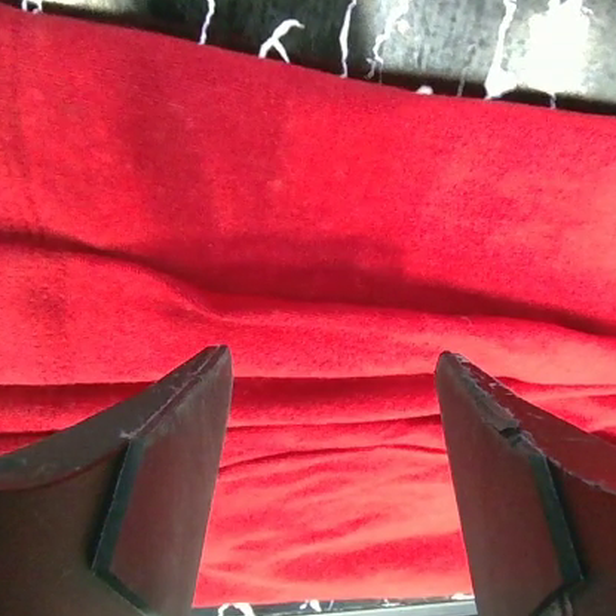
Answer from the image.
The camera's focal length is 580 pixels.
Ignoring sideways offset, the red cloth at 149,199 is ahead of the fingertips along the approach axis by 29 mm.
The sideways correction needed to align the end effector with the red cloth is 47 mm left.
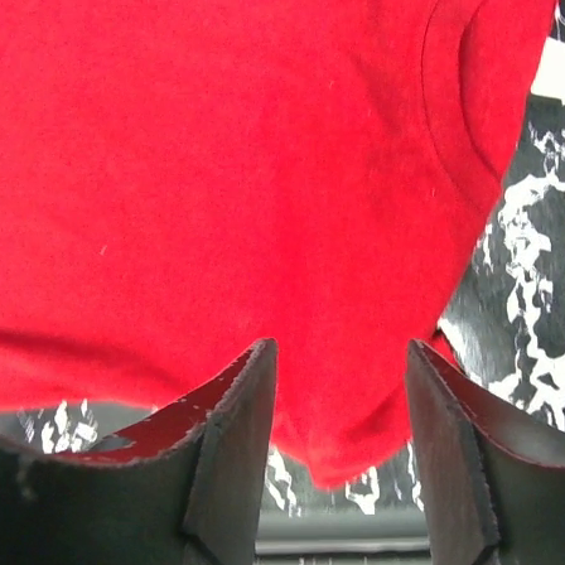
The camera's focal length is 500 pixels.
Ignoring sideways offset, the cloth at 189,169 is ahead of the fingertips along the approach axis by 171 mm.
The sideways correction needed to align the end effector with the cloth at 189,169 is 93 mm left.
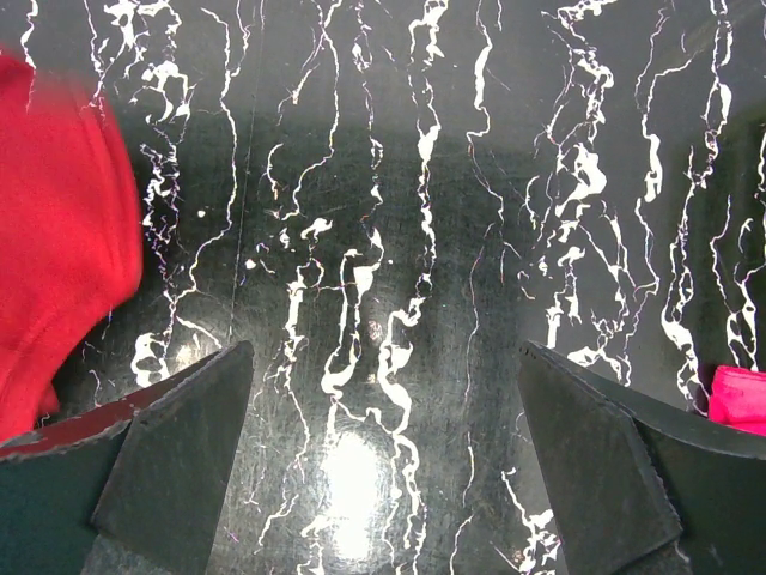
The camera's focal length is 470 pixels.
Ignoring sideways offset, the red cloth at 70,221 is ahead of the fingertips along the approach axis by 143 mm.
The sideways correction needed to align the end effector with the red cloth at 70,221 is 199 mm left.
